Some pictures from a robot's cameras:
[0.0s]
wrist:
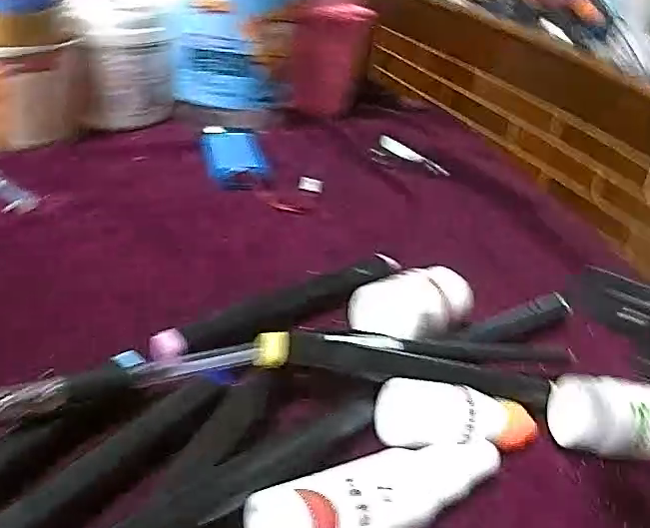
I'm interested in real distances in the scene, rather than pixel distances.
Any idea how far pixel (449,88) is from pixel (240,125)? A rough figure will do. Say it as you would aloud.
Eight hundred sixty-eight millimetres
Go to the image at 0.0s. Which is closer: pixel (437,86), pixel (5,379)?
Pixel (5,379)
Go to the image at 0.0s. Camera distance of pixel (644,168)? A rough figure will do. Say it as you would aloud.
Nine hundred eleven millimetres
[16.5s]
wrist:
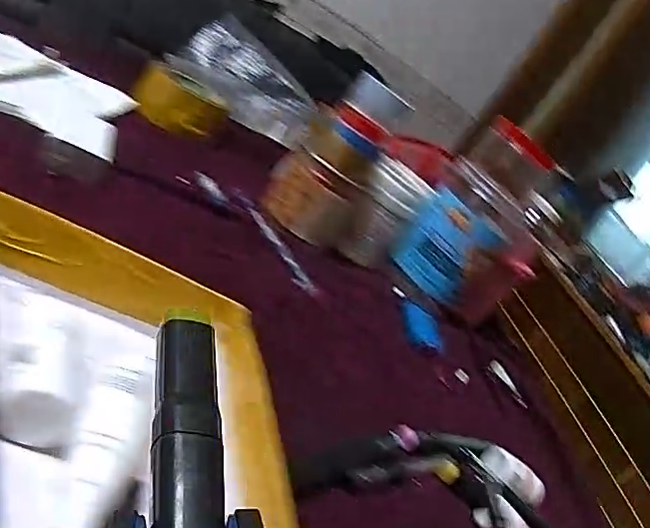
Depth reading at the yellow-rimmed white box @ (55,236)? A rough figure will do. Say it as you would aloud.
Two hundred eighty-one millimetres
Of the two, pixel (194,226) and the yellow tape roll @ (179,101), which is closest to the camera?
Pixel (194,226)
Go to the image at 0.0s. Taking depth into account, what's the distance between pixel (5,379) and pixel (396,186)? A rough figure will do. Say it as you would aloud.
Three hundred sixteen millimetres
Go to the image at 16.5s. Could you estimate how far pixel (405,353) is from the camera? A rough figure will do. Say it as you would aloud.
Five hundred sixty-five millimetres
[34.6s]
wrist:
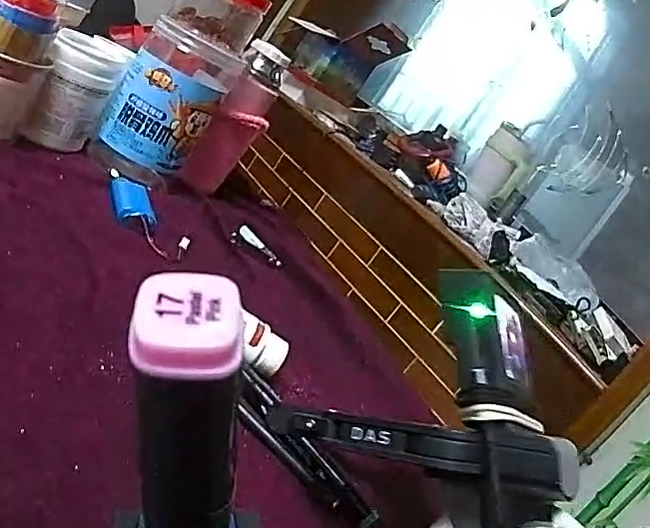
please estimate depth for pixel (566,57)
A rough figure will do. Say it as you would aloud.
One thousand three hundred two millimetres
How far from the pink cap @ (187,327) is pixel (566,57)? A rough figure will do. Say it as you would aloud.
One thousand four hundred forty-nine millimetres
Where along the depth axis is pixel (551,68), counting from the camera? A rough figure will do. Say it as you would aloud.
One thousand three hundred twenty-five millimetres
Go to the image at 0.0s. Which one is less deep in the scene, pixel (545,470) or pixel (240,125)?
Pixel (545,470)
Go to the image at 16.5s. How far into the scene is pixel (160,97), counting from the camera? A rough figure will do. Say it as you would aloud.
Six hundred thirty-three millimetres
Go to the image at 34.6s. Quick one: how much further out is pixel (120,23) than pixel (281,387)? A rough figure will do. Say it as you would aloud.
One thousand one hundred sixty-three millimetres
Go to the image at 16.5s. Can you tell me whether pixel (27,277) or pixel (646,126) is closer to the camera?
Pixel (27,277)
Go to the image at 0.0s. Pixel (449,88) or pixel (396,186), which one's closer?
Pixel (396,186)
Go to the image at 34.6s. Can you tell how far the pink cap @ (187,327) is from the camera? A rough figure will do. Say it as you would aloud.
Seventy-six millimetres
